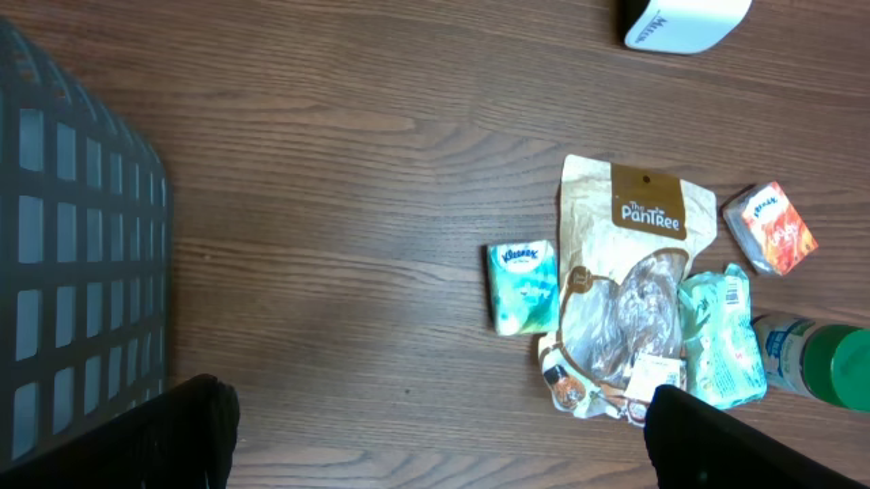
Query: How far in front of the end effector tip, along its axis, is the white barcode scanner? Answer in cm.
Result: 35.5 cm
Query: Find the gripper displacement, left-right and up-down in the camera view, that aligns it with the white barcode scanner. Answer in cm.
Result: 20.6 cm to the right and 7.6 cm up
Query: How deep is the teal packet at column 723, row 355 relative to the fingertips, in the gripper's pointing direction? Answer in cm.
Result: 23.8 cm
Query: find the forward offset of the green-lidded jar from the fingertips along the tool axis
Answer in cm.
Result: 21.0 cm
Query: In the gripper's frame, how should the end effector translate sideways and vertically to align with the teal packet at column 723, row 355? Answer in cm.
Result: 25.6 cm to the right and 18.8 cm down
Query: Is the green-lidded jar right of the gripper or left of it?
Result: right
